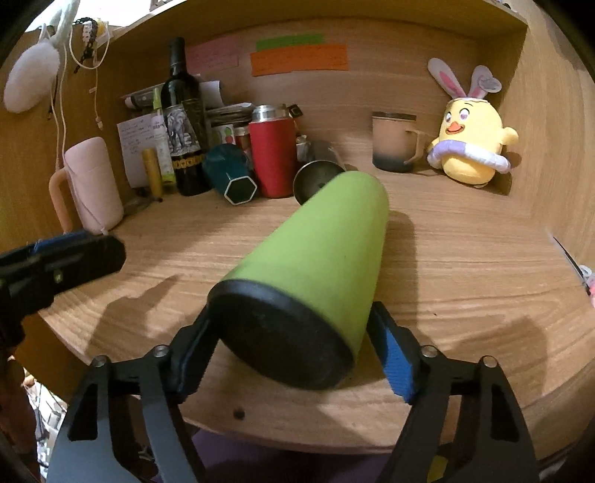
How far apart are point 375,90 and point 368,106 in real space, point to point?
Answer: 41 millimeters
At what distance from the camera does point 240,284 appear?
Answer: 78 millimeters
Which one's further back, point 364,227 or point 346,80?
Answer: point 346,80
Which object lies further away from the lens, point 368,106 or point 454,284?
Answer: point 368,106
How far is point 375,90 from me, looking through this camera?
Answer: 378 millimeters
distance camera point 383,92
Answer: 377 millimeters
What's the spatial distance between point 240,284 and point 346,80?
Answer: 486 millimeters
